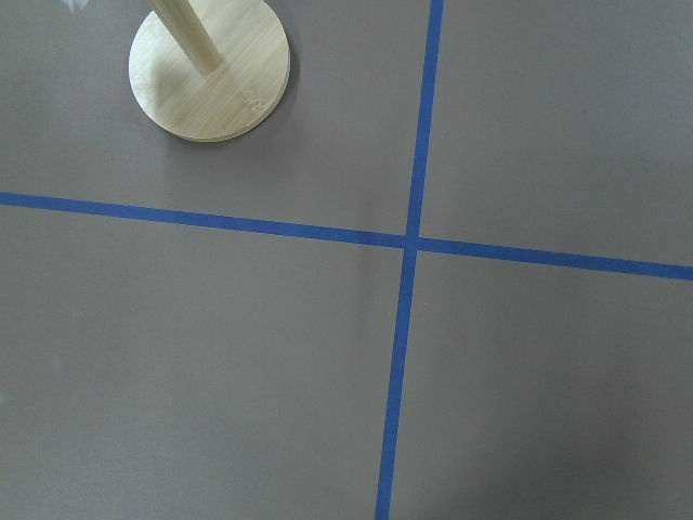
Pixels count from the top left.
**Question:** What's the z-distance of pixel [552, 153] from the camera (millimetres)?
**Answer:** about 376 millimetres

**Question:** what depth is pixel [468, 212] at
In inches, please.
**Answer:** about 14.8 inches

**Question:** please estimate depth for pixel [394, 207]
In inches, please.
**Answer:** about 14.9 inches

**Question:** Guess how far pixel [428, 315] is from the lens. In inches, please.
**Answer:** about 14.6 inches

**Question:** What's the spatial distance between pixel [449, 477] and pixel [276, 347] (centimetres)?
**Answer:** about 15.5 centimetres

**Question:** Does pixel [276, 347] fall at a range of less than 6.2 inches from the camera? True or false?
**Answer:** false

